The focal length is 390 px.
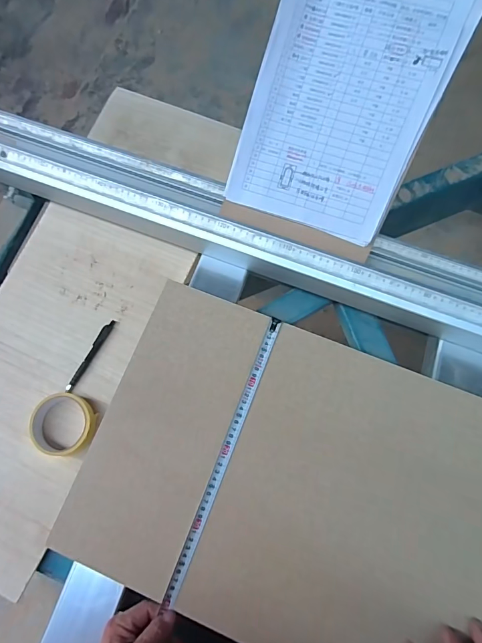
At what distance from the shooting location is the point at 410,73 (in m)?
0.498

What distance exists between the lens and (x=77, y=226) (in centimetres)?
65.5

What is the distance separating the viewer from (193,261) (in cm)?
64.9

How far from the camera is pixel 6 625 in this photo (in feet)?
3.847

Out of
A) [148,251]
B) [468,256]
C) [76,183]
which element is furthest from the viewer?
[468,256]

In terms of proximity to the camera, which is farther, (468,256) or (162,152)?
(468,256)

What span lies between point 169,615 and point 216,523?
0.118 meters

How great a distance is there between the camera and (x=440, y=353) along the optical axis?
23.77 inches

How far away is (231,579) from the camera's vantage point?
0.485 m

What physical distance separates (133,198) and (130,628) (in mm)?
563

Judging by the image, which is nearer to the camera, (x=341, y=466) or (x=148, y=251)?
(x=341, y=466)

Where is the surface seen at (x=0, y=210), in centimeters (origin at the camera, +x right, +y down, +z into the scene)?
(-43.2, -19.7, 66.1)

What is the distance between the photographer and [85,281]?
2.099 feet

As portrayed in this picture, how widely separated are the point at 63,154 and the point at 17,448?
45.4 centimetres

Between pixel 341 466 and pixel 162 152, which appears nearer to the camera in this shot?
pixel 341 466

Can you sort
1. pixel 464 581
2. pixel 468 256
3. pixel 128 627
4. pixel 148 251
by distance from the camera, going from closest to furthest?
pixel 128 627 < pixel 464 581 < pixel 148 251 < pixel 468 256

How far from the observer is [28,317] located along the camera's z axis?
61.7 cm

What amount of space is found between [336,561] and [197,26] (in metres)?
2.253

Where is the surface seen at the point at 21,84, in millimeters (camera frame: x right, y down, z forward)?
(-1030, -1107, 1749)

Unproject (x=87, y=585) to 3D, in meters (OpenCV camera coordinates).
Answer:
(-0.202, 0.346, 0.486)

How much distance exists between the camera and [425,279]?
562mm

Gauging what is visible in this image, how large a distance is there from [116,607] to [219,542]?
0.508 ft

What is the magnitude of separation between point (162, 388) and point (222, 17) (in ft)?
6.751
